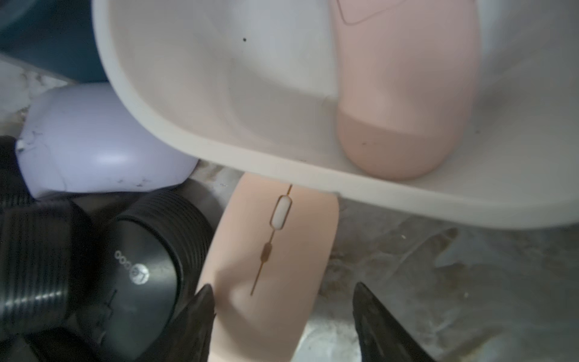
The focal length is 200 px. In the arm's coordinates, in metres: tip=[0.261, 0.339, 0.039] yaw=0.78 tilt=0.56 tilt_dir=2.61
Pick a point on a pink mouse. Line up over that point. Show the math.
Pink mouse: pixel (269, 266)
Going straight down, the gripper lands at: (286, 295)
Offset right in the picture: about -0.006 m
Offset up in the picture: about 0.013 m
Picture right, in the arm's axes = (cos(yaw), sin(yaw)) = (cos(0.78), sin(0.78)) = (0.711, 0.703)
Picture up, in the arm's axes = (-sin(yaw), cos(yaw)) = (-0.703, 0.711)
Move = offset right * picture right + offset up * picture up = -0.006 * (0.711, 0.703) + 0.013 * (-0.703, 0.711) = (-0.013, 0.005) m
Target = tip + move = (0.261, 0.339) + (-0.013, 0.005) = (0.248, 0.344) m
Distance to move = sqrt((-0.013)^2 + 0.005^2) = 0.014 m
Already lined up (within 0.02 m)? 0.014 < 0.02, so yes
